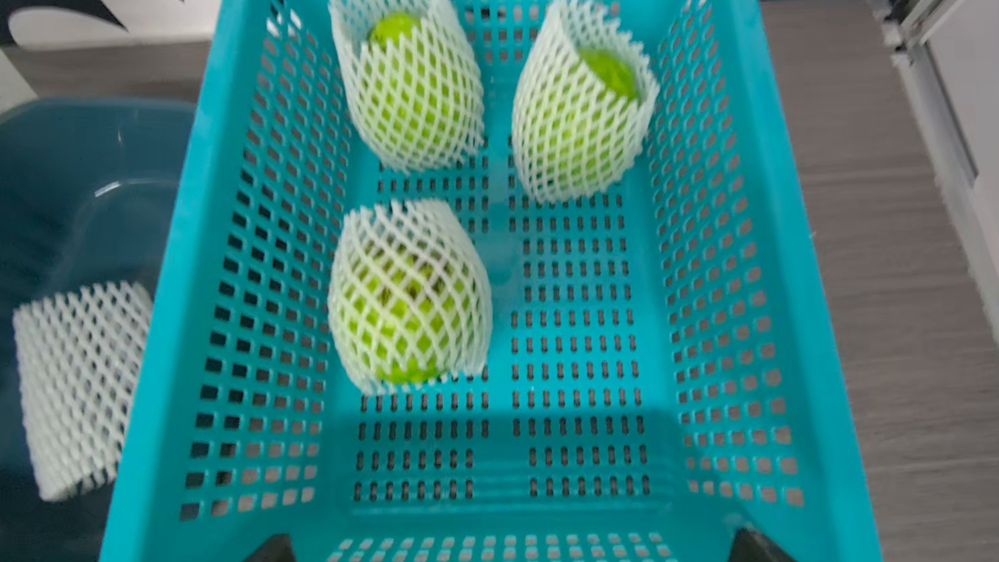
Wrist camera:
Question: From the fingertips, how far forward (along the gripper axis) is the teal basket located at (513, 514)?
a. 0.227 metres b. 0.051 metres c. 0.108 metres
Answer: c

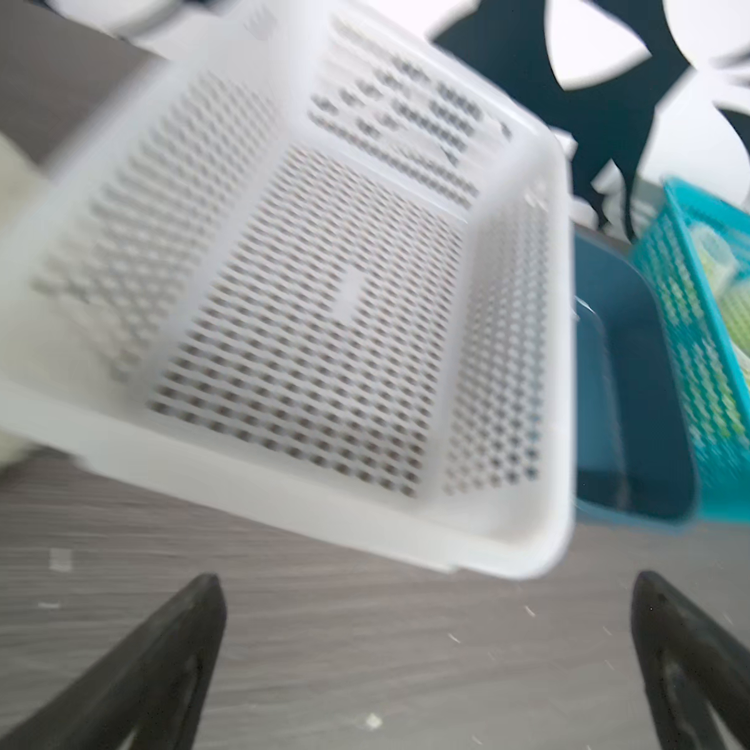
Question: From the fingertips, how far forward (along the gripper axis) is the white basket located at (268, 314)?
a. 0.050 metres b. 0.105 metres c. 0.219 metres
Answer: c

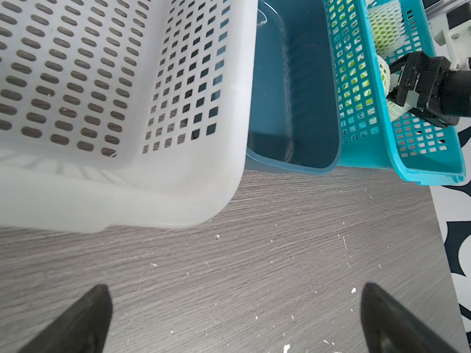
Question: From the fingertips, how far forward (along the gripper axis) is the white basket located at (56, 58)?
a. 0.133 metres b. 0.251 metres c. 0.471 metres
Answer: a

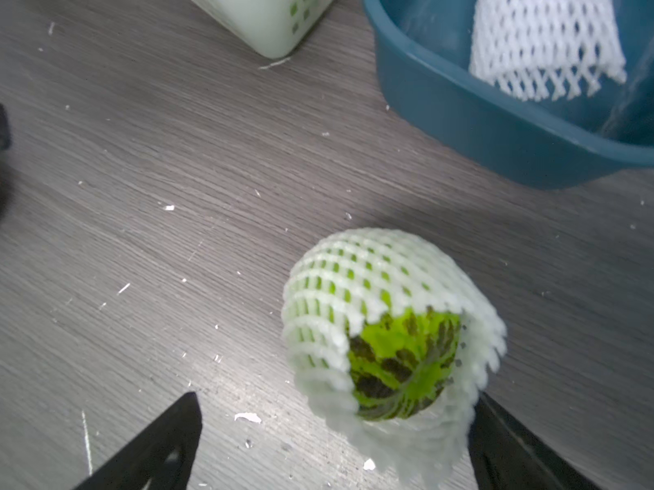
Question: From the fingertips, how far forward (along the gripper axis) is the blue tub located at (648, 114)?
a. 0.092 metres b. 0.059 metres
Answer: a

